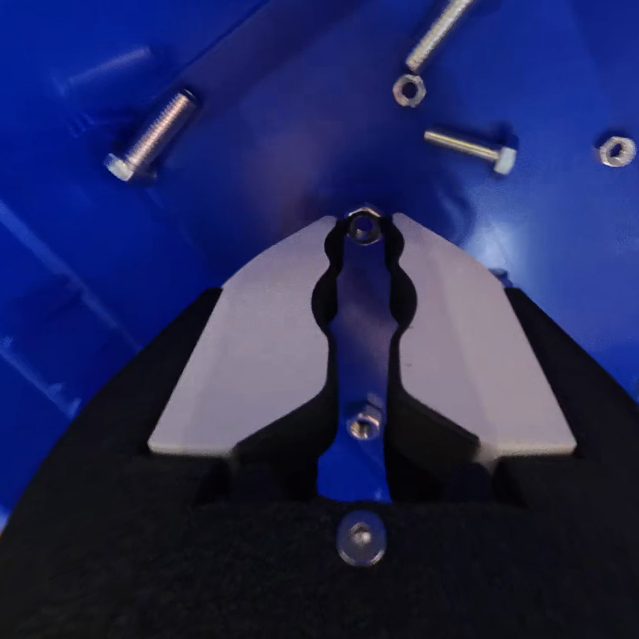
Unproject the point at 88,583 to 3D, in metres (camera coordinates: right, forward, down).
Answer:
(-0.024, 0.054, 0.028)

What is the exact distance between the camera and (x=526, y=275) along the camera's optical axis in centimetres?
15.5

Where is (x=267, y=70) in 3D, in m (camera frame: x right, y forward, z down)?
(-0.017, 0.131, -0.086)

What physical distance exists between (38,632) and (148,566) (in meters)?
0.01

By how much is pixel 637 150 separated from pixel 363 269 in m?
0.11

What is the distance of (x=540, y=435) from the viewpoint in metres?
0.06

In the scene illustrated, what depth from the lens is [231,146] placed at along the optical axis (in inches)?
5.89

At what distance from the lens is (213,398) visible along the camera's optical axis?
76 mm

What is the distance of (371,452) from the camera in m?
0.23

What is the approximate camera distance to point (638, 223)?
134 mm

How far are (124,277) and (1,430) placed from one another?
2.12 inches

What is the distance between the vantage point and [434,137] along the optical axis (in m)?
0.13

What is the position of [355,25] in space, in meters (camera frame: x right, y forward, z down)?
(0.012, 0.118, -0.095)

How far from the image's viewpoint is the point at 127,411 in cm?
7.5

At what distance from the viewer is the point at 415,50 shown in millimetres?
112
